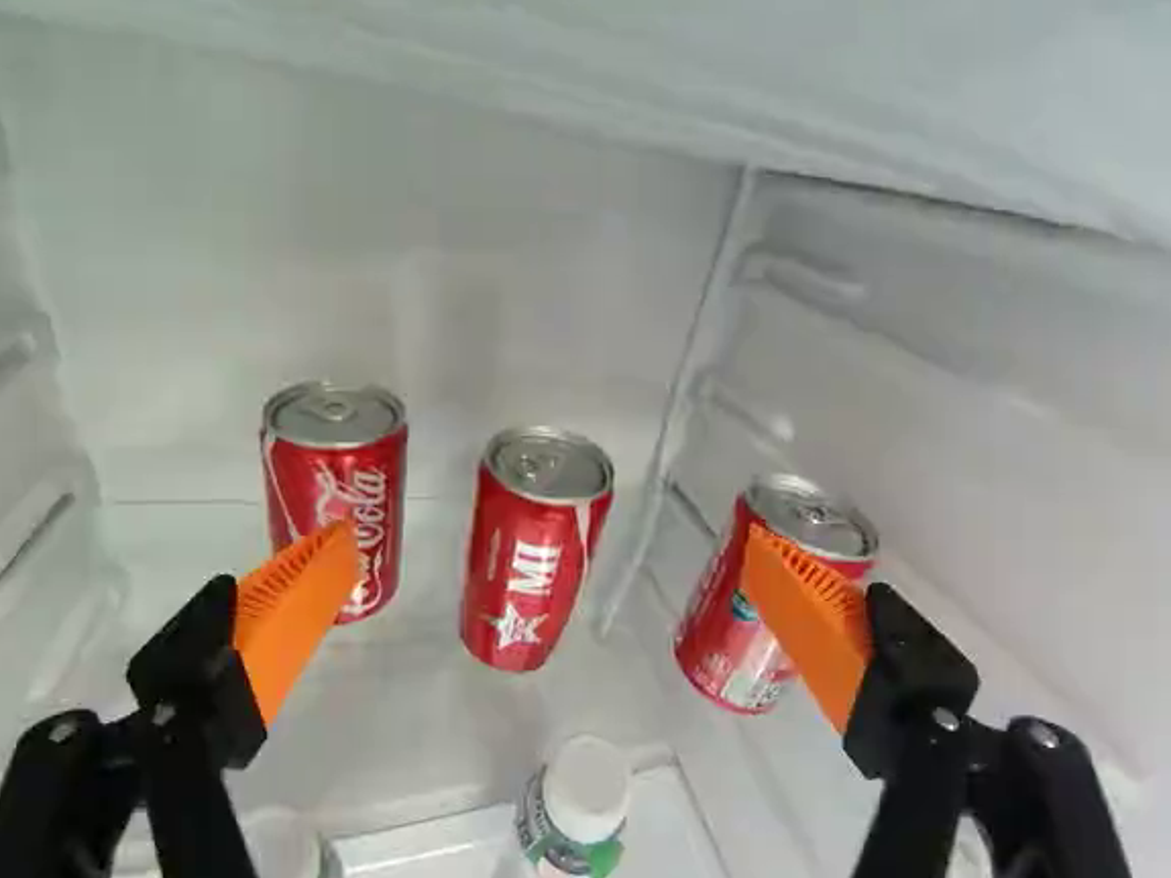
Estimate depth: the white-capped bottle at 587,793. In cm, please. ~22.0 cm
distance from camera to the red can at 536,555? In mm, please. ~191 mm
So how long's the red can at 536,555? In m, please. ~0.111 m
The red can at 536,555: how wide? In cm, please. ~5.1 cm
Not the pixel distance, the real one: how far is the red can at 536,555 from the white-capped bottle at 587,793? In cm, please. ~12.2 cm
